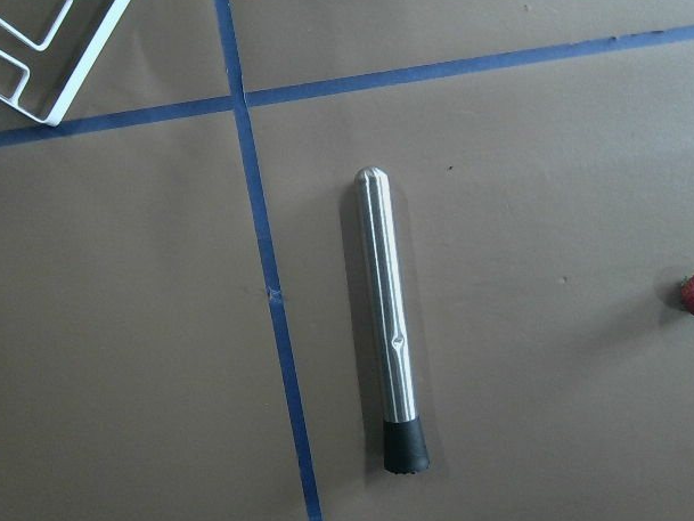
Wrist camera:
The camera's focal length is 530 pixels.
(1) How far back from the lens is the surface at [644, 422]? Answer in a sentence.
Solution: Measured from the camera, the surface at [644, 422] is 38.8 cm away.
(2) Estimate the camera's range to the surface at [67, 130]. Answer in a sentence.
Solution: From the viewpoint of this photo, the surface at [67, 130] is 35.3 cm away.
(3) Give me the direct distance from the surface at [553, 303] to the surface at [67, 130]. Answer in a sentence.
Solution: The vector from the surface at [553, 303] to the surface at [67, 130] has a length of 35.4 cm.
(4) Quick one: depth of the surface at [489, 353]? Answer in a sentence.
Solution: The photo places the surface at [489, 353] at a depth of 37.9 cm.
